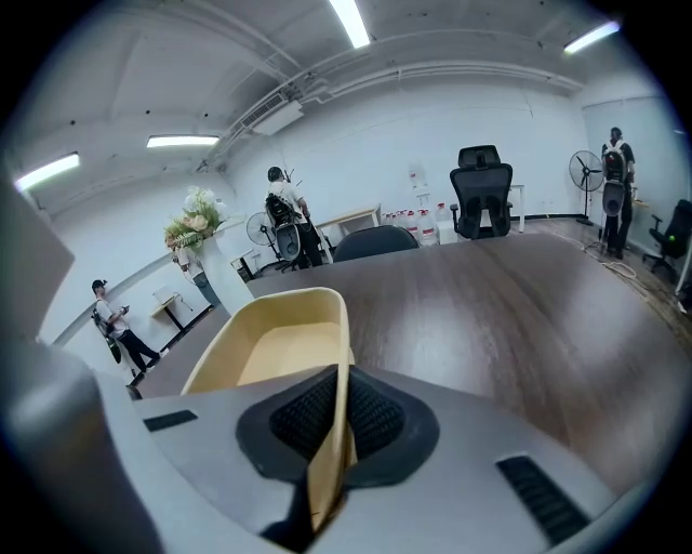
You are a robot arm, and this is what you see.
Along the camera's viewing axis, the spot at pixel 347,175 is 103.5 in out.
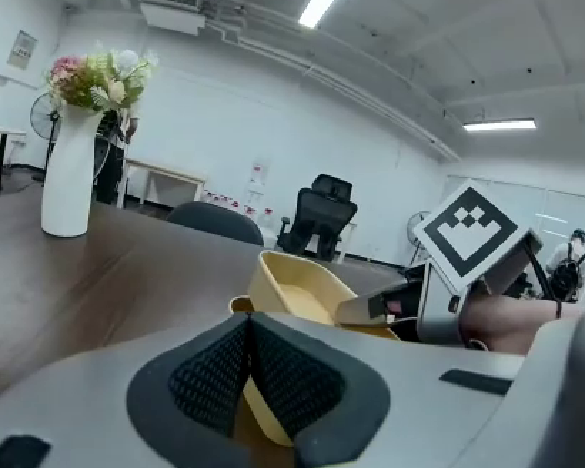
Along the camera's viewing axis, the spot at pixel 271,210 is 130.4 in out.
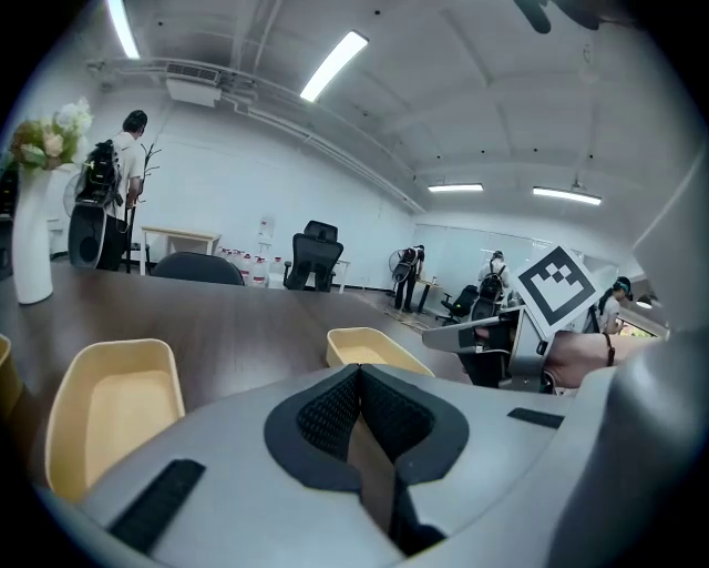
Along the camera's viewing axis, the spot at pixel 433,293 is 160.9 in out.
